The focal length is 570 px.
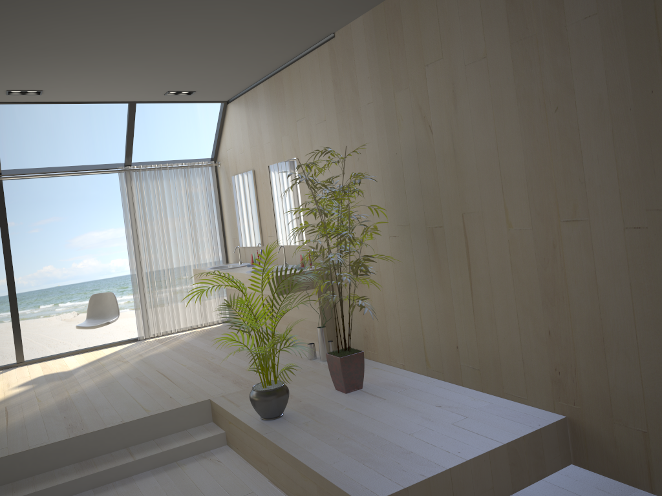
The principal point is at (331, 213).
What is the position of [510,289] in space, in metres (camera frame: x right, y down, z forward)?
(1.07, 0.45, 3.42)

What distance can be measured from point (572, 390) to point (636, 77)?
166 cm

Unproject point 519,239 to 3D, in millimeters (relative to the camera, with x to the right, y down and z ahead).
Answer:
(1094, 149, 3321)

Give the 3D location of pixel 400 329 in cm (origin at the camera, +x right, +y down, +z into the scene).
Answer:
(54, 89, 441)

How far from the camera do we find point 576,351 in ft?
10.1

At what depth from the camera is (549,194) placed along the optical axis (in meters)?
3.11

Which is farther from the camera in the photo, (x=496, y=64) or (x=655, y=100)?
(x=496, y=64)

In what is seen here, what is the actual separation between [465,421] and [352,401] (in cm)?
85

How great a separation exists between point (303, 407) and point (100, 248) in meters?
13.9

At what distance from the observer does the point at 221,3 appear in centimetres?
384

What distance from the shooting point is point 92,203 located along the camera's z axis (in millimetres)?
16183

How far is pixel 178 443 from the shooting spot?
3910mm

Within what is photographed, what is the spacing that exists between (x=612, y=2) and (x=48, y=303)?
52.9 feet

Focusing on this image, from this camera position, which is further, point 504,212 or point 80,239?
point 80,239

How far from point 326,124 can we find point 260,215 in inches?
70.9

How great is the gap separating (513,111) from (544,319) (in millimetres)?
1191

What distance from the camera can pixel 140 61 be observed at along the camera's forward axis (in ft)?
16.1

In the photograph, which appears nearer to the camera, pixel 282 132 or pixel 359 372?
pixel 359 372

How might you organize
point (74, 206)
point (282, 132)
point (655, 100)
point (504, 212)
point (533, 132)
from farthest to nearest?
point (74, 206) > point (282, 132) > point (504, 212) > point (533, 132) > point (655, 100)

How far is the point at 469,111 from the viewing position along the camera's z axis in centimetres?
355

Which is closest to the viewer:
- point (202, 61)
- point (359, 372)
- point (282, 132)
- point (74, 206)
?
point (359, 372)

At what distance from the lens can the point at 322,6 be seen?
4.11 metres

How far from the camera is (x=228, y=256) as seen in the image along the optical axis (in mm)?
7478
